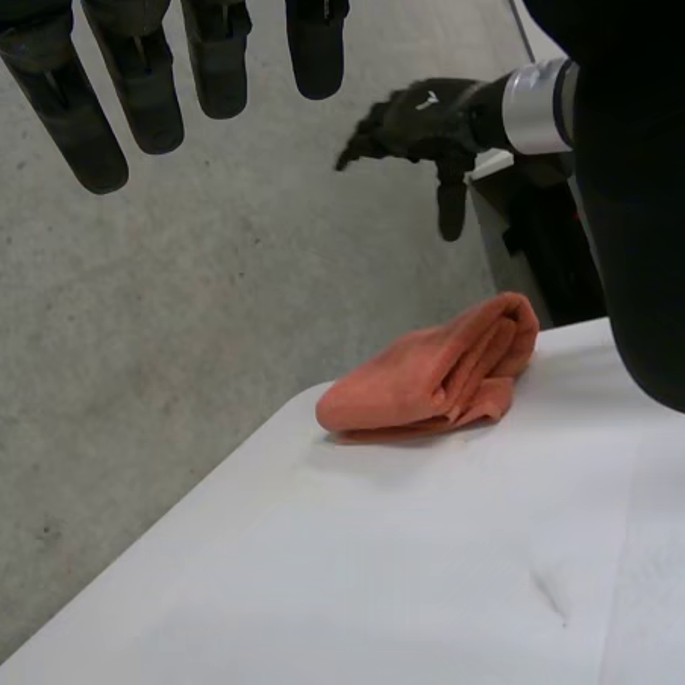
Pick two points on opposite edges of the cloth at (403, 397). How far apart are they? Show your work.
Physical size ≈ 24.5 cm
Opposite edges: (328, 429), (536, 342)
Size in pixels = √((536 - 328)² + (429 - 342)²) = 225 px
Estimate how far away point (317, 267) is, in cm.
107.1
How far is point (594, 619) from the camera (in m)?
0.313
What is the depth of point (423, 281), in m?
1.358
